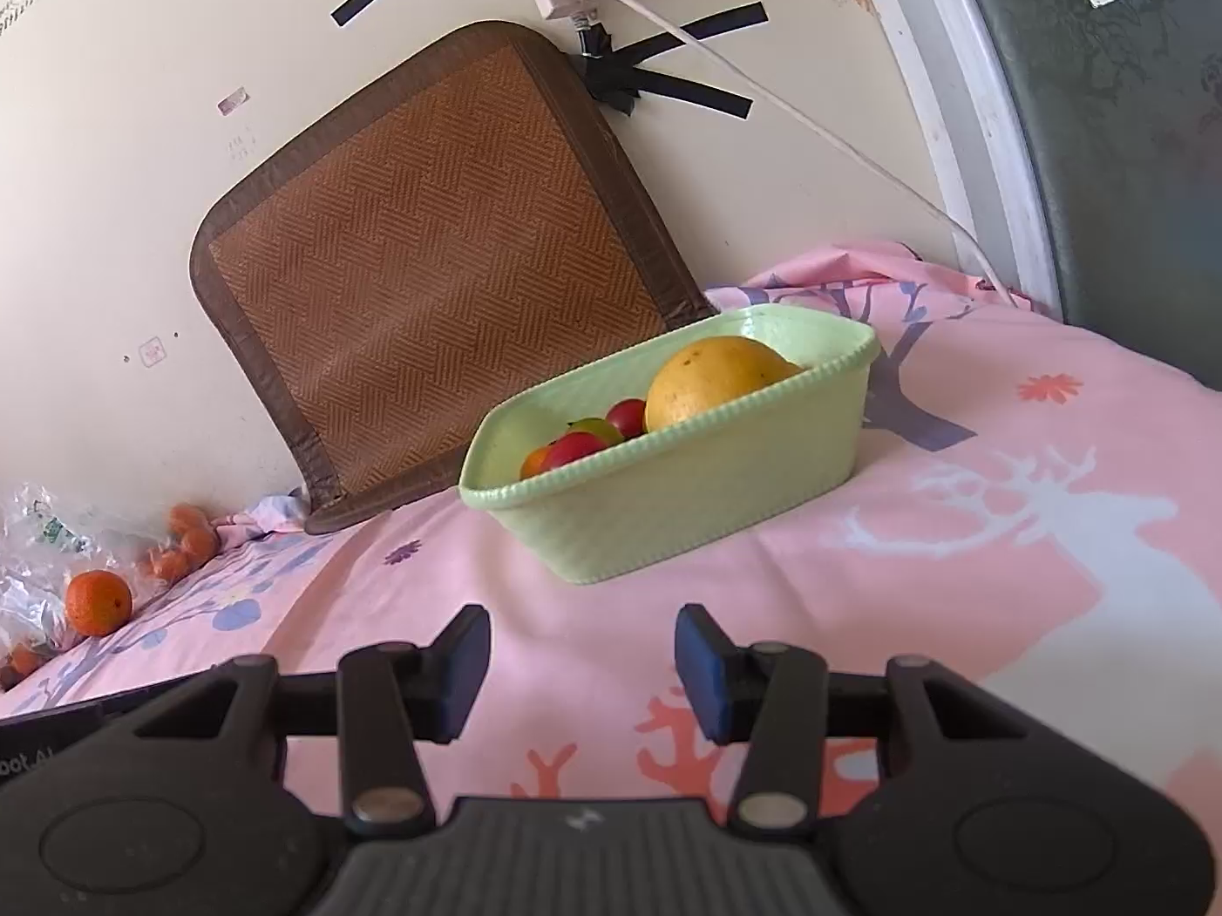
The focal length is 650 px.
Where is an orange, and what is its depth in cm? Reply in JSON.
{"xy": [98, 596], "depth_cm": 46.0}
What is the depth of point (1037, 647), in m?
0.129
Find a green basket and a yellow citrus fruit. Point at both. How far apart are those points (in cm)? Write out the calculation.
Green basket: at (683, 485), depth ~ 22.7 cm
Yellow citrus fruit: at (713, 371), depth ~ 23.2 cm
Difference in the image plane ~ 4.3 cm
Depth difference = 23.2 - 22.7 = 0.5 cm
Total distance = sqrt(difference in the image plane**2 + depth difference**2) = sqrt(4.3**2 + 0.5**2) = 4.3 cm
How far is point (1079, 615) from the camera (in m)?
0.129
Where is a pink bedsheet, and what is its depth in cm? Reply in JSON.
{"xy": [1056, 517], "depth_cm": 16.5}
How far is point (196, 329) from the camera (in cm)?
54.5
